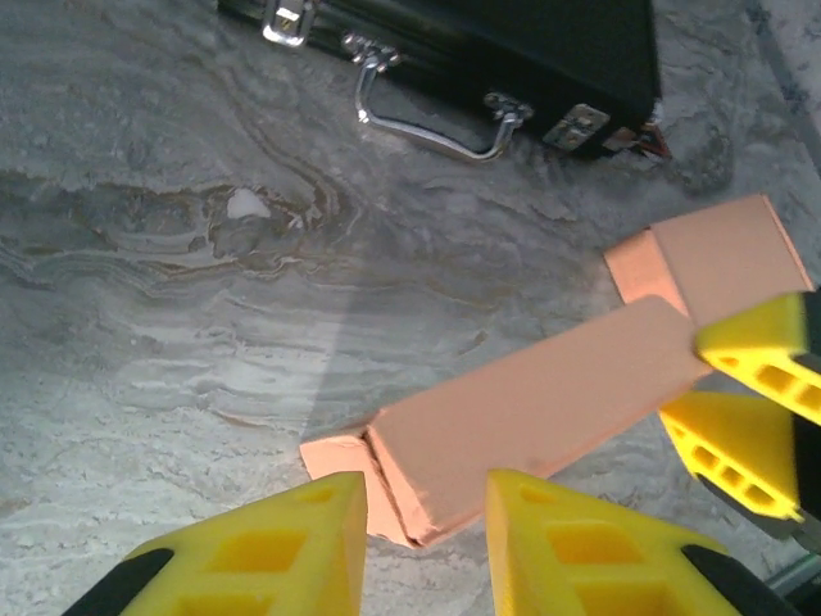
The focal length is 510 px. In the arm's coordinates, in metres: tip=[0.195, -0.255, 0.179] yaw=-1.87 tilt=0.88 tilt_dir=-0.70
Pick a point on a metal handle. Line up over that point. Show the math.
Metal handle: pixel (377, 58)
Where the gripper would land: (275, 493)
Error right in the picture ~ 0.029 m
Error up in the picture ~ 0.237 m
Picture right, in the arm's axes = (cos(yaw), sin(yaw)) = (cos(-1.87), sin(-1.87)) = (-0.295, -0.956)
Picture up, in the arm's axes = (-sin(yaw), cos(yaw)) = (0.956, -0.295)
Move = error right * picture right + error up * picture up = 0.029 * (-0.295, -0.956) + 0.237 * (0.956, -0.295) = (0.218, -0.098) m
New position = tip + move = (0.195, -0.255) + (0.218, -0.098) = (0.413, -0.353) m
Length of the move = sqrt(0.218**2 + (-0.098)**2) = 0.239 m
Lined up already (within 0.02 m)? 0.239 >= 0.02, so no
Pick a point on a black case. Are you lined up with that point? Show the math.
Black case: pixel (566, 64)
Where the gripper would land: (275, 493)
Error right in the picture ~ 0.140 m
Error up in the picture ~ 0.247 m
Picture right, in the arm's axes = (cos(yaw), sin(yaw)) = (cos(-1.87), sin(-1.87)) = (-0.295, -0.956)
Picture up, in the arm's axes = (-sin(yaw), cos(yaw)) = (0.956, -0.295)
Move = error right * picture right + error up * picture up = 0.140 * (-0.295, -0.956) + 0.247 * (0.956, -0.295) = (0.195, -0.207) m
New position = tip + move = (0.195, -0.255) + (0.195, -0.207) = (0.390, -0.462) m
Length of the move = sqrt(0.195**2 + (-0.207)**2) = 0.284 m
Lined up (within 0.02 m)? 0.284 >= 0.02, so no
